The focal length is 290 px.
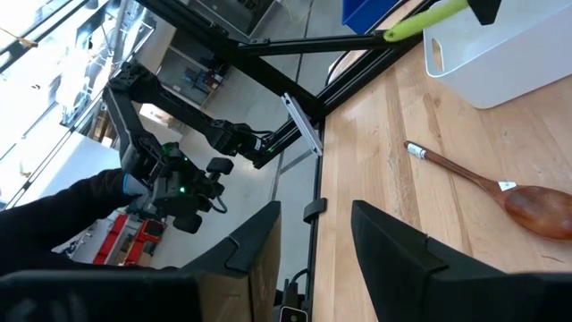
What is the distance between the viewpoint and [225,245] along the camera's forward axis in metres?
0.070

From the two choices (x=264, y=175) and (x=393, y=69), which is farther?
(x=264, y=175)

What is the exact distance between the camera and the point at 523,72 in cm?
27.6

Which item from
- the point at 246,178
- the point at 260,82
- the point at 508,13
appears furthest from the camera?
the point at 246,178

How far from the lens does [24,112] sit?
12.462 ft

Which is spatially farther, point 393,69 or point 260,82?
point 260,82

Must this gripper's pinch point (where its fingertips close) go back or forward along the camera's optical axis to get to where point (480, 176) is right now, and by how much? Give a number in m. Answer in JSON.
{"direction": "forward", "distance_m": 0.185}

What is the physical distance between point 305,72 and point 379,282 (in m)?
3.399

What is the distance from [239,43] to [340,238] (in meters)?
0.392

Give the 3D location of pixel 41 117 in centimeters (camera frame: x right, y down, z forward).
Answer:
(-344.4, -64.9, 404.2)

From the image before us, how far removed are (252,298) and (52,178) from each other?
5.050 meters

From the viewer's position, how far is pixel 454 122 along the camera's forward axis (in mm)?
357

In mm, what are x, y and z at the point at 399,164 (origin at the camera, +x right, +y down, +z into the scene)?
(156, 0, 403)

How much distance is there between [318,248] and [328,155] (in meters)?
0.188

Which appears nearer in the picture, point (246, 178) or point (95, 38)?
point (246, 178)

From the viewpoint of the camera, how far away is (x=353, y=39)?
0.508m

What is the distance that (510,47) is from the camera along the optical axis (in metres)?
0.257

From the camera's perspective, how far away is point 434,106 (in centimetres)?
39.6

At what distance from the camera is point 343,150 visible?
53.3 cm

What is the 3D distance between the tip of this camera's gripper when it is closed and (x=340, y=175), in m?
0.405

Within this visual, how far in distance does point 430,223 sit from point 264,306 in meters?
0.301

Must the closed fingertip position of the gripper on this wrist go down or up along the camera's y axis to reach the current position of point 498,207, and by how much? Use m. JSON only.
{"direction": "down", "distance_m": 0.023}

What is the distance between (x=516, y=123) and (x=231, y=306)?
353mm

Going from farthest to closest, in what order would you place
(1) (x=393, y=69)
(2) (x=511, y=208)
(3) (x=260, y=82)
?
(3) (x=260, y=82) → (1) (x=393, y=69) → (2) (x=511, y=208)

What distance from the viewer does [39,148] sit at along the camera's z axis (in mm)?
3970

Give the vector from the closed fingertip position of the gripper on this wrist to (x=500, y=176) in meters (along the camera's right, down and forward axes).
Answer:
(0.199, -0.006, 0.174)

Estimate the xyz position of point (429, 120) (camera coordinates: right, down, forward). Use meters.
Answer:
(0.193, -0.059, 0.393)
